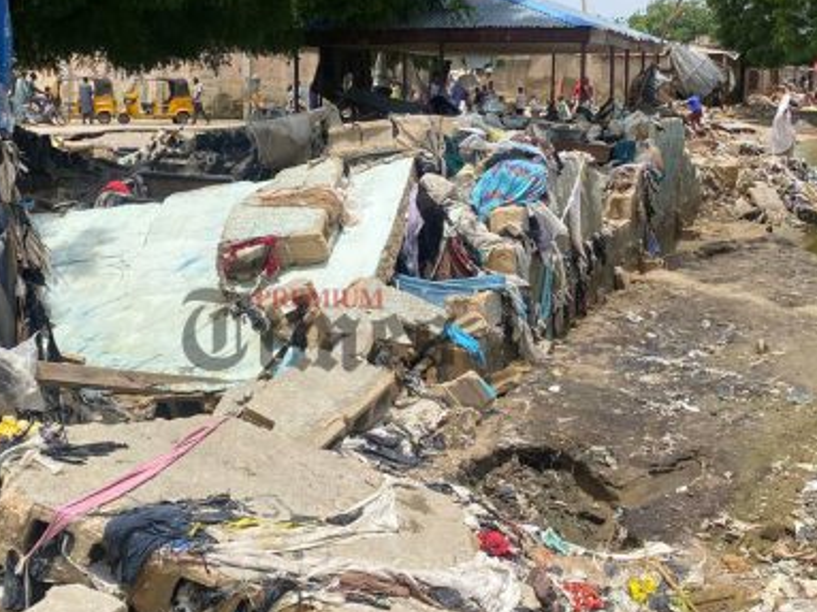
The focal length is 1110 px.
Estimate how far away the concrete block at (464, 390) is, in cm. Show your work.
Opposite edges: (440, 390), (496, 390)
Real span ≈ 34.2 cm
Span in the image = 496 - 440 = 56 px
Distance = focal length × real span / span in the image = 1110 × 34.2 / 56 = 677.9 cm
